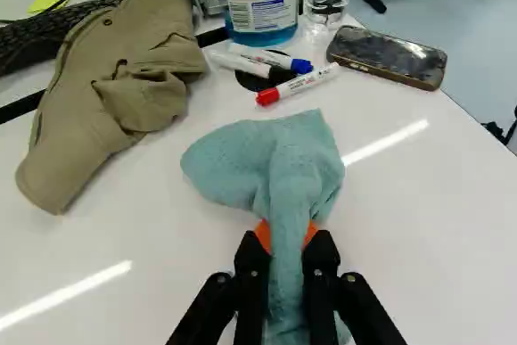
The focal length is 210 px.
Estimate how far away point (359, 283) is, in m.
0.119
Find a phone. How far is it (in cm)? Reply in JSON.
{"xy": [387, 57], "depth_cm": 29.7}
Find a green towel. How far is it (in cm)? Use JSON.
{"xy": [299, 167], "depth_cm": 14.5}
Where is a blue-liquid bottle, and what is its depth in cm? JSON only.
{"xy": [260, 1], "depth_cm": 27.3}
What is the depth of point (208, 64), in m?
0.310
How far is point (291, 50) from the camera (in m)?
0.322
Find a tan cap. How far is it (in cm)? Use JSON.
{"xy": [137, 73], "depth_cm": 23.2}
